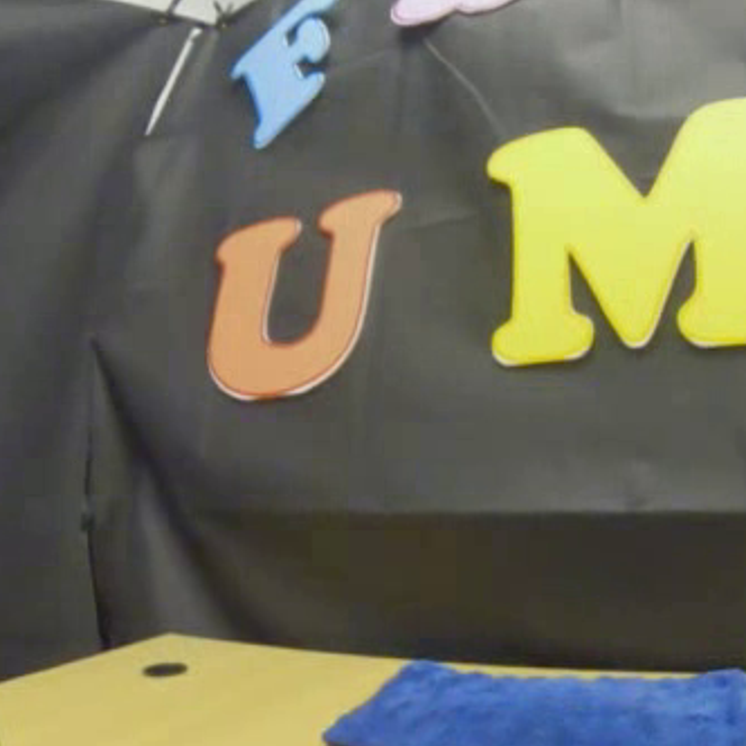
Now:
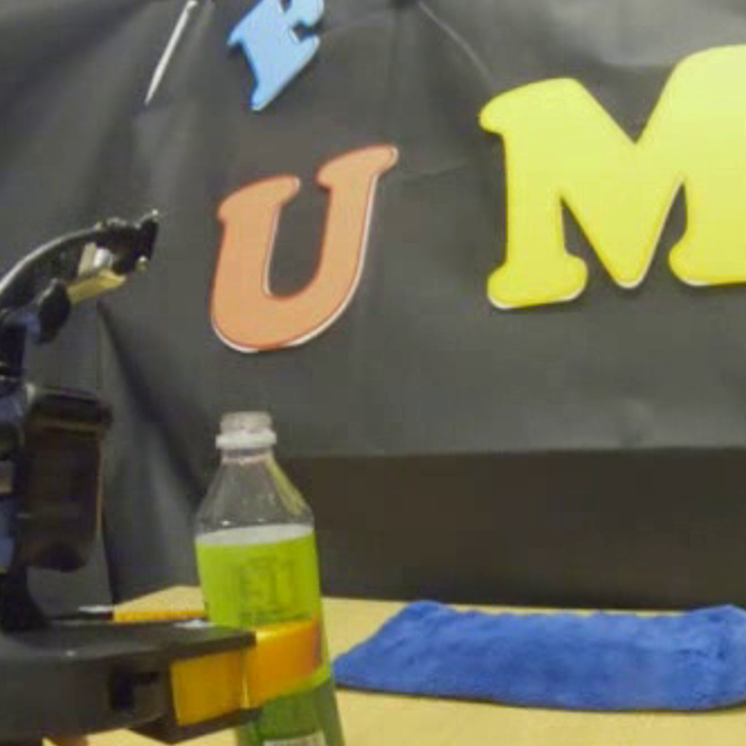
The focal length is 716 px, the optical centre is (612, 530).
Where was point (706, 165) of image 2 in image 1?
[716, 221]
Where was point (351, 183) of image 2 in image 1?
[354, 228]
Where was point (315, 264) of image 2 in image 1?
[316, 311]
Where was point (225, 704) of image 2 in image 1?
moved
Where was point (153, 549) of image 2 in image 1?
[145, 599]
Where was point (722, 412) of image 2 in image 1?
[728, 474]
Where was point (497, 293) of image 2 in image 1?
[502, 349]
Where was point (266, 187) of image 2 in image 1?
[267, 229]
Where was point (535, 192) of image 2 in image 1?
[543, 245]
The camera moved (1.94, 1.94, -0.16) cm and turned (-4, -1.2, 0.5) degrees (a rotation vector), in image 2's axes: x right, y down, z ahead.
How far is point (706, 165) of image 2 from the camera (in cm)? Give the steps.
Same point in image 1: (716, 221)
Lens distortion: too large to triangulate
Estimated depth: about 63.7 cm
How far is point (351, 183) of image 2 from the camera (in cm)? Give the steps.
Same point in image 1: (354, 228)
Lens distortion: too large to triangulate
Estimated depth: about 79.8 cm
